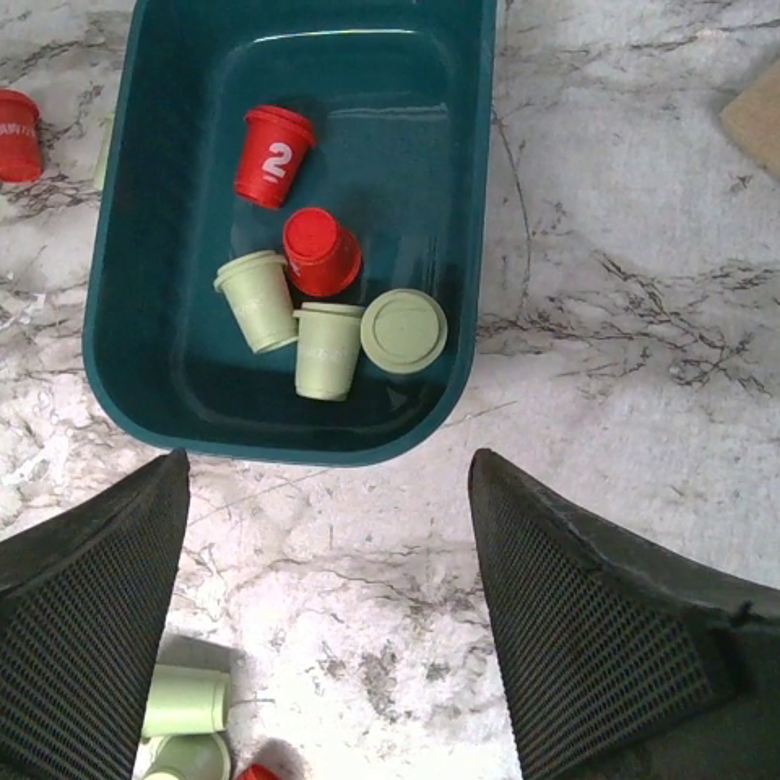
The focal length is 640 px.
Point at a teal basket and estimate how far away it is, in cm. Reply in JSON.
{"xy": [116, 293], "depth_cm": 28.5}
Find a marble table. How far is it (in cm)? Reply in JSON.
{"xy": [660, 408], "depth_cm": 28.6}
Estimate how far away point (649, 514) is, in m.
0.28
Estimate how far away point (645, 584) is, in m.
0.07
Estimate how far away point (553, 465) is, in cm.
29.1
